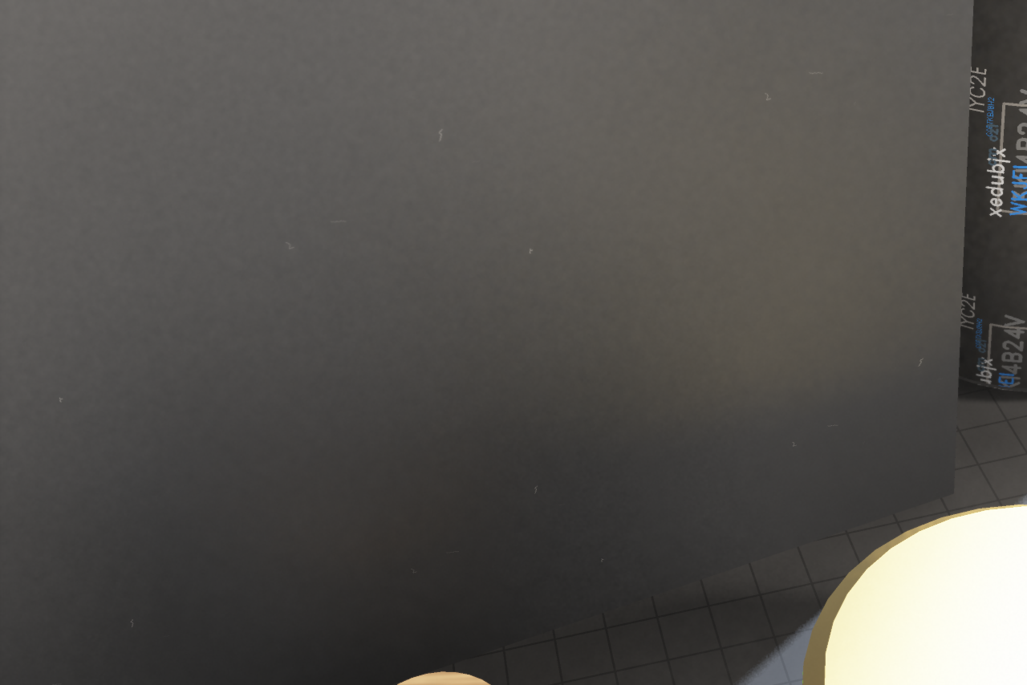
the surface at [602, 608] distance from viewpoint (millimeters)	279
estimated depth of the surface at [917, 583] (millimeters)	228
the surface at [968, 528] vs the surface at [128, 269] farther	surface at [968, 528]
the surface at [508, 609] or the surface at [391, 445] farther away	surface at [508, 609]
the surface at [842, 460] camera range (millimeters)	270
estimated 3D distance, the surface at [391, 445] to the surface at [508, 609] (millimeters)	56
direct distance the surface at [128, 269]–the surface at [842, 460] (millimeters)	153
